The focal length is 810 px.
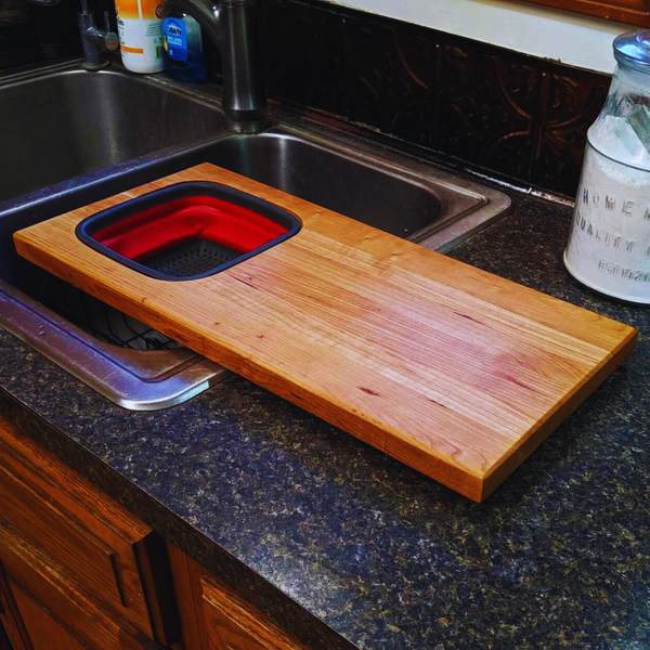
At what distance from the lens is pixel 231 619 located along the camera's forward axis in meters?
0.65

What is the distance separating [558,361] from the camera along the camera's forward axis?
688 millimetres

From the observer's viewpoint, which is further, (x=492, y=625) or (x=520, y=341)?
(x=520, y=341)

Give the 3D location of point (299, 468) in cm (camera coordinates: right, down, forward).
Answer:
(-2, 11, 65)

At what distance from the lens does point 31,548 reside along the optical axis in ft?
3.03

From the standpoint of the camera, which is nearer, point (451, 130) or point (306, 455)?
point (306, 455)

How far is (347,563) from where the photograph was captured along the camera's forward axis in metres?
0.57

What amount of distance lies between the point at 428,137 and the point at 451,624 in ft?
2.52

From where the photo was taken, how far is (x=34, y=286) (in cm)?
106

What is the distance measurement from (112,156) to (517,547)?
3.73 ft

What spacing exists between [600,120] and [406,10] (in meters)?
0.40

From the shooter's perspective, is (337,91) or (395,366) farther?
(337,91)

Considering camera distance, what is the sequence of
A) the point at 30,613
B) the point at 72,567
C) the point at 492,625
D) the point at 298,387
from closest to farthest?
the point at 492,625
the point at 298,387
the point at 72,567
the point at 30,613

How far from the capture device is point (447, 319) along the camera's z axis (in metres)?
0.73

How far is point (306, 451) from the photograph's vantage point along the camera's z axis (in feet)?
2.19

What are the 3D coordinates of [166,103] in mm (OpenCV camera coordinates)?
(-263, -367, 1350)

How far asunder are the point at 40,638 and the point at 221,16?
0.88 m

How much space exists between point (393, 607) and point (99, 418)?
0.31 m

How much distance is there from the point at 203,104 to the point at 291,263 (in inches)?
23.1

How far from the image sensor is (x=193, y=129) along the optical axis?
1.34 meters

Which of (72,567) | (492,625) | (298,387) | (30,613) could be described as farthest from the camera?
(30,613)

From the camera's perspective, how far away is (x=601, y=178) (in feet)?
2.52

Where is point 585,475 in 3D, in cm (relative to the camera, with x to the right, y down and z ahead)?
(21, 12, 64)
